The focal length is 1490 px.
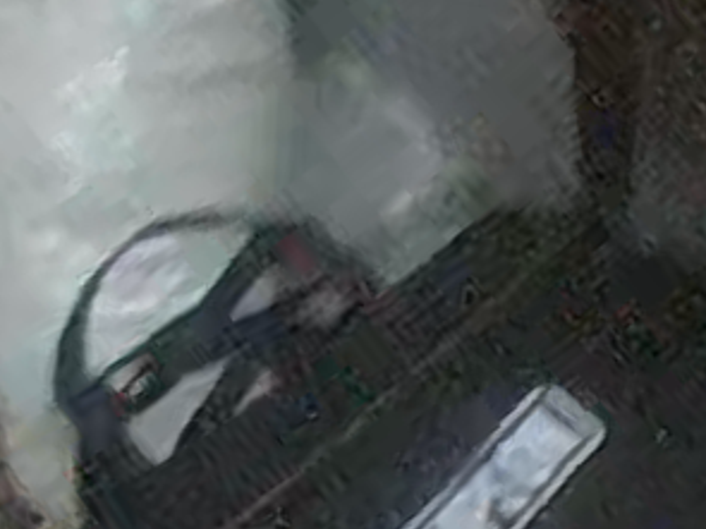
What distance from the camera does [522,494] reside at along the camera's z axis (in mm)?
1141

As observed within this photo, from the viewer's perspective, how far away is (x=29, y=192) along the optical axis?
4.346 feet

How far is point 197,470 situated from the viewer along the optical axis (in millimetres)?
1334

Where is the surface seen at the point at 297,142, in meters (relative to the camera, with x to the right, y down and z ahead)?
(-0.051, -0.115, 1.429)

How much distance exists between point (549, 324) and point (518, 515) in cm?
19.0

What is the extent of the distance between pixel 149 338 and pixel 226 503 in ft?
0.579

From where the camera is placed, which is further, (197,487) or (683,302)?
(197,487)

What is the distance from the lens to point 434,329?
1.317 meters

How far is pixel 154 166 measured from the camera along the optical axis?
1366 mm

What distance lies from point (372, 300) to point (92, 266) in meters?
0.253

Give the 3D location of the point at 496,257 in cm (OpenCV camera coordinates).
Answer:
(12.6, -0.6, 130.9)

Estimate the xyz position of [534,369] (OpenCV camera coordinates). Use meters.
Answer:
(0.151, 0.088, 1.236)

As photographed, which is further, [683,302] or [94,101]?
[94,101]

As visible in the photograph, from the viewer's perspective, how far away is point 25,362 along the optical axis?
1.334 metres

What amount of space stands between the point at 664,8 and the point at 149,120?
47.5 cm

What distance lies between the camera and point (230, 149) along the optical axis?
54.55 inches

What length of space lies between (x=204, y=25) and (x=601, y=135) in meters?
0.386

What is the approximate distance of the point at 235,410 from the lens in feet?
4.518

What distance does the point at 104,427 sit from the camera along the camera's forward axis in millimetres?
1362

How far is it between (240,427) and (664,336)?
1.312 feet
